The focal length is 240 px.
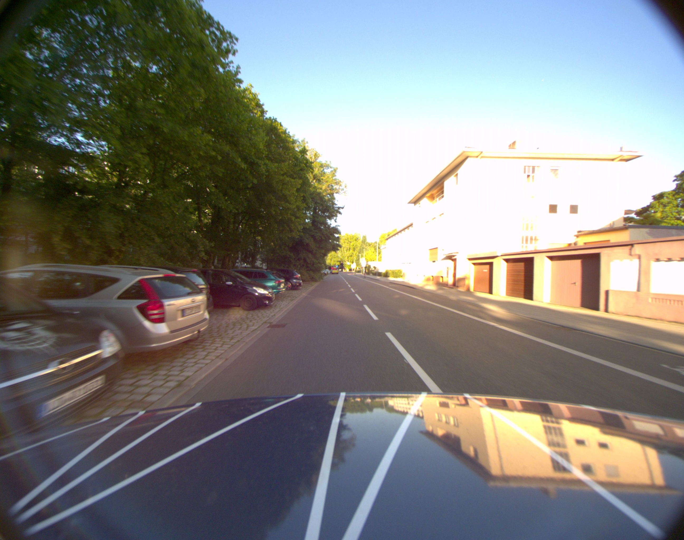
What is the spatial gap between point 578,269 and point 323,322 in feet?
36.6

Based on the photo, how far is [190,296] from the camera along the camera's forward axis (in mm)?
4571

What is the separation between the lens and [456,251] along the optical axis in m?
19.7

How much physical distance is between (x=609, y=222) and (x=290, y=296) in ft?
80.6

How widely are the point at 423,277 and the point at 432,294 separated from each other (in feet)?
33.3

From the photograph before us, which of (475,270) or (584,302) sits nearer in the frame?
(584,302)

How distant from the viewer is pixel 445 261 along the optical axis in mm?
21762

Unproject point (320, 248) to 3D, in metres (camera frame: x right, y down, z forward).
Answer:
(-2.65, -2.85, 28.17)

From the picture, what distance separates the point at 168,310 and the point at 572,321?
39.8 ft

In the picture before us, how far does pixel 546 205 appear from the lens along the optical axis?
60.0ft

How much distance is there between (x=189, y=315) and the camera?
4.26m

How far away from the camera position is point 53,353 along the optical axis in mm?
2284

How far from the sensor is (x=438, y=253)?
2333 centimetres

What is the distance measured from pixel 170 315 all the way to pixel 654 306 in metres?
13.0

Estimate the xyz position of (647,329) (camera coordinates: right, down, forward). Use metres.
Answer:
(9.38, 1.74, 7.41)

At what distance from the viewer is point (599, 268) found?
372 inches

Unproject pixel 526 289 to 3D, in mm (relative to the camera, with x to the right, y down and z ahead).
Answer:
(10009, 910, 13164)

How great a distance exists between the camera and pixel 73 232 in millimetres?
5591

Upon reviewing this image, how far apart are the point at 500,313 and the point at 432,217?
16880 millimetres

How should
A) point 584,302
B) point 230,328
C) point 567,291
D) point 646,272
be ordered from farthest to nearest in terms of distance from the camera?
1. point 567,291
2. point 584,302
3. point 646,272
4. point 230,328

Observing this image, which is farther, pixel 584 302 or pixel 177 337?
pixel 584 302

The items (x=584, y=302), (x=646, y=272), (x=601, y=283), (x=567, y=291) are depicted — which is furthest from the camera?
(x=567, y=291)

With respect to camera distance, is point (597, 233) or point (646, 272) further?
point (597, 233)
